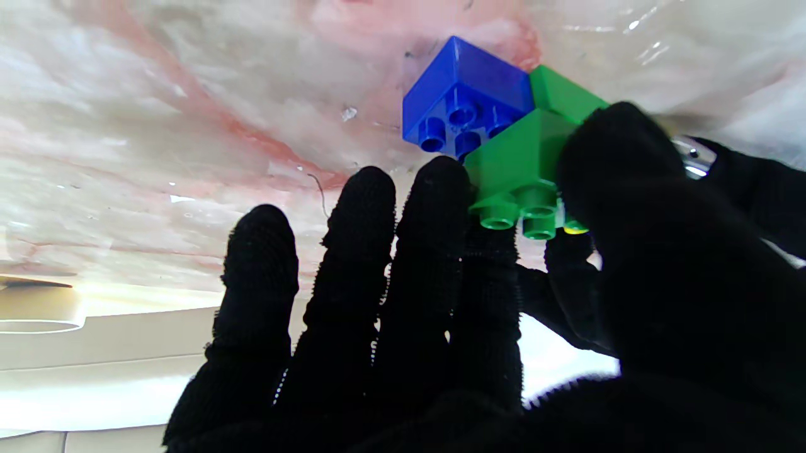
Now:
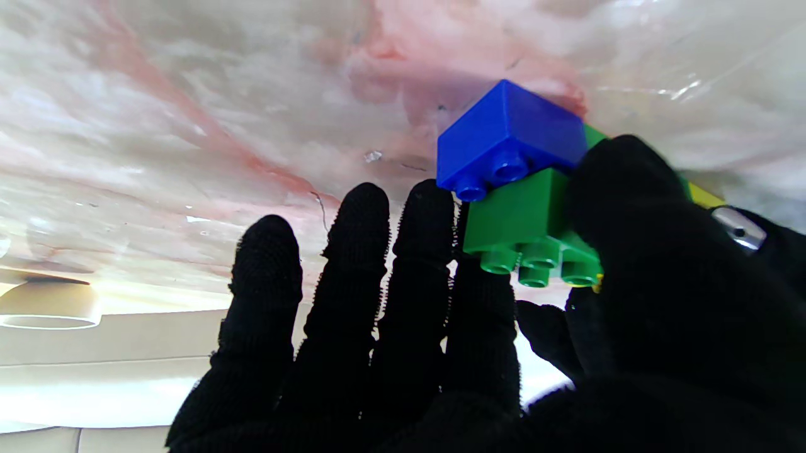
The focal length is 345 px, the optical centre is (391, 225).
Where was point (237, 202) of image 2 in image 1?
[219, 176]
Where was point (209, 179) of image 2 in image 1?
[191, 149]
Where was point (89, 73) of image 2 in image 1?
[71, 30]
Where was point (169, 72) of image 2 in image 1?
[149, 25]
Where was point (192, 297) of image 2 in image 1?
[178, 295]
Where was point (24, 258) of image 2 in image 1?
[4, 260]
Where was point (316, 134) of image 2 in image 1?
[293, 90]
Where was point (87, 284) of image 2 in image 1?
[69, 287]
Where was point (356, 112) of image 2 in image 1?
[330, 63]
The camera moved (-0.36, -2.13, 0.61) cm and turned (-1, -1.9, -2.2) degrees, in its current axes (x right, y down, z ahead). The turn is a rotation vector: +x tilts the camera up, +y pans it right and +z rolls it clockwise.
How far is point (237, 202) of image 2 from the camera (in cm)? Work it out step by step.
Same point in image 1: (219, 176)
Lens distortion: small
Corrected for the turn = (219, 176) rotated by (1, 1.9, 2.2) degrees = (235, 164)
Parallax in y = 164 - 202 = -38 px
Pixels from centre = 164 - 225 = -61 px
Depth = (focal length * move down - pixels from centre * move ahead) / parallax = (345 * (-2.13) - (-61) * 0.61) / (-38) = (-734.85 - (-37.21)) / (-38) = -697.64 / (-38) = 18.4 cm
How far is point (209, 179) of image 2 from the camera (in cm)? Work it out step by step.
Same point in image 1: (191, 149)
Lens distortion: small
Corrected for the turn = (191, 149) rotated by (1, 1.9, 2.2) degrees = (208, 137)
Parallax in y = 137 - 179 = -42 px
Pixels from centre = 137 - 225 = -88 px
Depth = (focal length * move down - pixels from centre * move ahead) / parallax = (345 * (-2.13) - (-88) * 0.61) / (-42) = (-734.85 - (-53.68)) / (-42) = -681.17 / (-42) = 16.2 cm
